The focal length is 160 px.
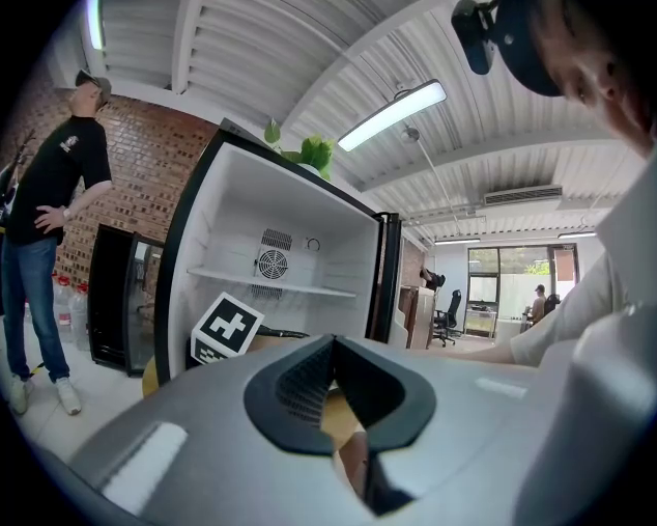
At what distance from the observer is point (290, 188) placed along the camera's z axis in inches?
11.27

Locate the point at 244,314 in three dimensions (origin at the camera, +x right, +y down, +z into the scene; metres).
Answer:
(-0.107, 0.066, 0.182)

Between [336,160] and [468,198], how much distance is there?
2.801 meters

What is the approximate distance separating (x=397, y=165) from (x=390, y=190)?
708 millimetres

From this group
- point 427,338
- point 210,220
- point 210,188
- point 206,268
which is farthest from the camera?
point 427,338

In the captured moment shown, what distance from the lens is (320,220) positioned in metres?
0.421

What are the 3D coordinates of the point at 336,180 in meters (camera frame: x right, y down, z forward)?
(0.131, -1.441, 2.549)

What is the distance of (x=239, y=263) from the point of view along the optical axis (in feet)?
1.251

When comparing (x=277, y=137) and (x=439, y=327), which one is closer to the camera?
(x=277, y=137)

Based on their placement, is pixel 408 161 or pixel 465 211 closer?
pixel 408 161

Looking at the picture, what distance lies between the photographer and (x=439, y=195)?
271.9 centimetres

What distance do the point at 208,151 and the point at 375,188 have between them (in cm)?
297.3

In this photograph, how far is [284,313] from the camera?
0.453 metres

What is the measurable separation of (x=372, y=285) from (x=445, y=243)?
5.101 meters

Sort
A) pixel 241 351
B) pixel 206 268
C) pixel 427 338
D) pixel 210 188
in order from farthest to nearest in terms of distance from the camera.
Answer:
pixel 427 338
pixel 206 268
pixel 210 188
pixel 241 351

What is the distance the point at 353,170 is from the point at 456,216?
252.4cm

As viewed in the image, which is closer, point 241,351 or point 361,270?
point 241,351

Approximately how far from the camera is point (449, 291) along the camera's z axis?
12.702ft

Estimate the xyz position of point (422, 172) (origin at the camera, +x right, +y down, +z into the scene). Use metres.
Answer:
(1.448, -1.396, 2.028)

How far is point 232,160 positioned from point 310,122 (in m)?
2.256

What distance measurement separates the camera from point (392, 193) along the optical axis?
9.961ft

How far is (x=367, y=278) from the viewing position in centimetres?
38.5

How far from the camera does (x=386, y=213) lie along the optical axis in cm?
38.2
